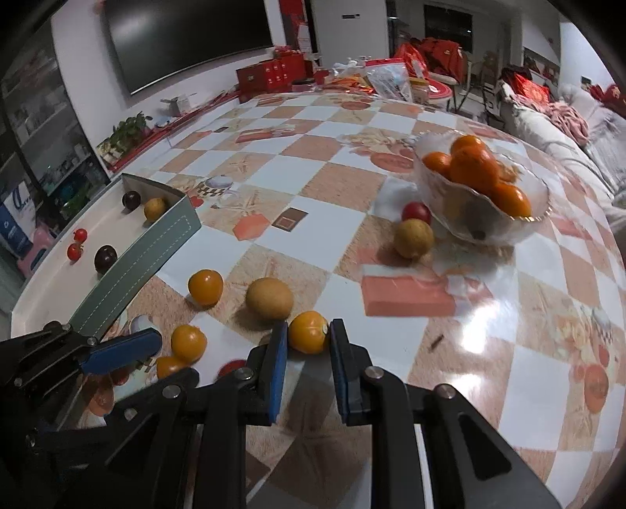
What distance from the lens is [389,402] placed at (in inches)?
2.48

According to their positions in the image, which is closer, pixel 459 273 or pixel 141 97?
pixel 459 273

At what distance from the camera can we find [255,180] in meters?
0.232

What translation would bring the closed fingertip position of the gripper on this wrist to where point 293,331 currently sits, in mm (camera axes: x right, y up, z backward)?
(-8, 5, 15)

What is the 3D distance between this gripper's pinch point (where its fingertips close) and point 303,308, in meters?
0.017

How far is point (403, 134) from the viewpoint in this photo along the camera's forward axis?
267 millimetres

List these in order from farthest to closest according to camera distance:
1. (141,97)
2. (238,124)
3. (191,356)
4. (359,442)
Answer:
1. (141,97)
2. (238,124)
3. (191,356)
4. (359,442)

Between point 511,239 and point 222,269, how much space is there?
0.209m

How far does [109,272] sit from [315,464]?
0.585ft

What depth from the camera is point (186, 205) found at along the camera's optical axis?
0.573 ft

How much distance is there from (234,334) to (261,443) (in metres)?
0.066

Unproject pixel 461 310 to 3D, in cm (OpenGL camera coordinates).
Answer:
(9.4, -2.6, -12.4)

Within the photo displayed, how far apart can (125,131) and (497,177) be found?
2117mm

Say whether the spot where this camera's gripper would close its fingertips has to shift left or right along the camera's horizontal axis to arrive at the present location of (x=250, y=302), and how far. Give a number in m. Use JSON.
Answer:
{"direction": "left", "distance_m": 0.032}

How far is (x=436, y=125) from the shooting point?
280 millimetres

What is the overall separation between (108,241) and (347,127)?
1.117ft

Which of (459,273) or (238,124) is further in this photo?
(238,124)

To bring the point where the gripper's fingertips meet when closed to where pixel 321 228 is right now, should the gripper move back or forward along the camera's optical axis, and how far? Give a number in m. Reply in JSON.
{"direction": "forward", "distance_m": 0.049}

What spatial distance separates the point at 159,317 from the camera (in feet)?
0.483

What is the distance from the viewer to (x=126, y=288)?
0.490 ft

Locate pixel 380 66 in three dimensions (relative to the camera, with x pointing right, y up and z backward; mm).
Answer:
(232, 636, -536)

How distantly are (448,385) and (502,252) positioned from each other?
0.139m

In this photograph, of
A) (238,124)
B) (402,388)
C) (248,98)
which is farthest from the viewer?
(248,98)

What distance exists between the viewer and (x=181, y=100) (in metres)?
1.458

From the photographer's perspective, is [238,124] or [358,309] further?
[238,124]

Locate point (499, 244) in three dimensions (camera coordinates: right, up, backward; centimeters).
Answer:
(13.9, 1.7, -13.2)

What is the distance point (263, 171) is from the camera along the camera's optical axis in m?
0.242
